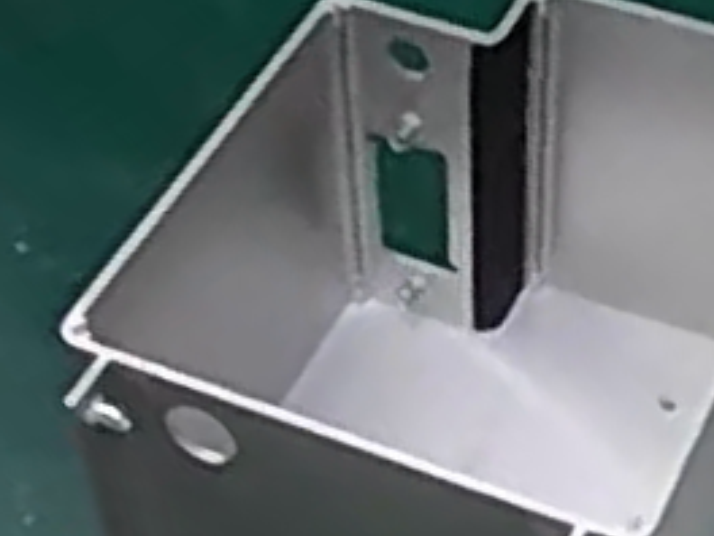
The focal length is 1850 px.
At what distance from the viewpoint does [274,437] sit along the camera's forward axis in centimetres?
36.5

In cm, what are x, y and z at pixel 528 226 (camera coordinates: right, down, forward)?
(4.5, -1.1, 49.1)

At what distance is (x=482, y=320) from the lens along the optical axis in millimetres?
513

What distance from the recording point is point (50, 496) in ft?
1.584

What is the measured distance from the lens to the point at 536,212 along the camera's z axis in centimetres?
49.0

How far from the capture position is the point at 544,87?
0.456m

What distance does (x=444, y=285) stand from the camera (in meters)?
0.505

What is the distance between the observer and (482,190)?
47.9 centimetres

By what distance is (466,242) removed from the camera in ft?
1.619

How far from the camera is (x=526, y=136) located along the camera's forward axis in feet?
1.532
